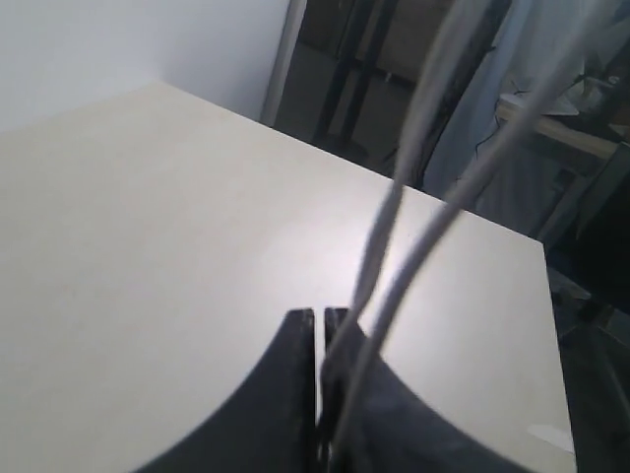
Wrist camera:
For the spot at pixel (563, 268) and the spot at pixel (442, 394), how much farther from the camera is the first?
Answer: About 103.1 centimeters further away.
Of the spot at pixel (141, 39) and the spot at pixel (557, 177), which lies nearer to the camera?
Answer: Pretty sure it's the spot at pixel (141, 39).
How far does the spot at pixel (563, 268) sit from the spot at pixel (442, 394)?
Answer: 121.2 centimeters or so.
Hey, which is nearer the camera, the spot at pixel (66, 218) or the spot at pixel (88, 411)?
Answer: Closer: the spot at pixel (88, 411)
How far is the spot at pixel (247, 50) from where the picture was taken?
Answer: Estimated at 115.5 centimeters.
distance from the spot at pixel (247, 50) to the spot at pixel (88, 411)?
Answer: Close to 97.0 centimeters.
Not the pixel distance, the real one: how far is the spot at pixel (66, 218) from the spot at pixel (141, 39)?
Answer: It's about 38.8 centimeters.
